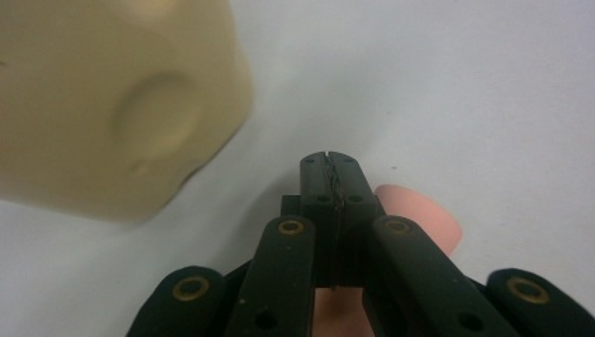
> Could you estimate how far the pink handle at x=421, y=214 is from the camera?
Close to 9.9 cm.
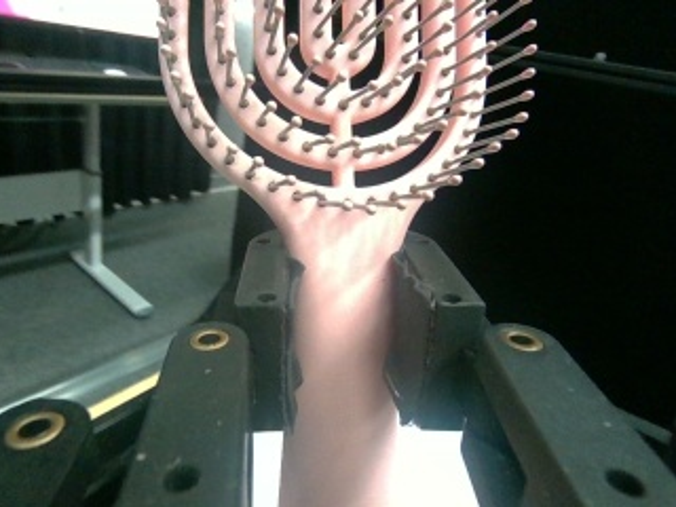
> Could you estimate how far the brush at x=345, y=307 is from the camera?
Close to 9.0 cm.
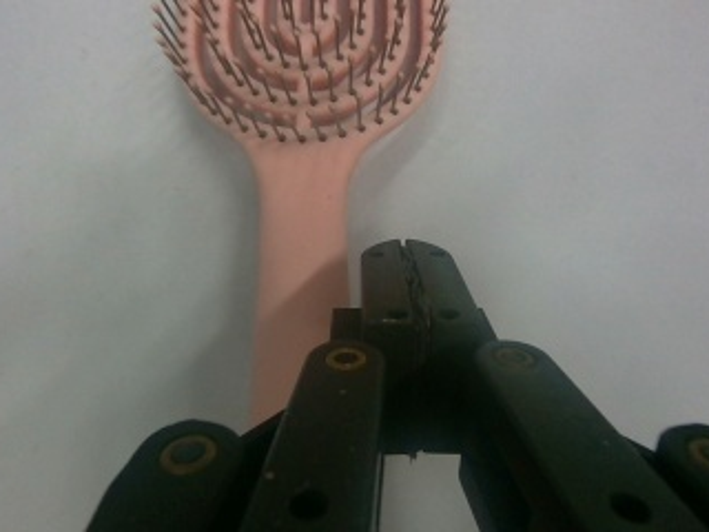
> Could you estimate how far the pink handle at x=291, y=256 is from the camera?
Close to 9.7 cm.
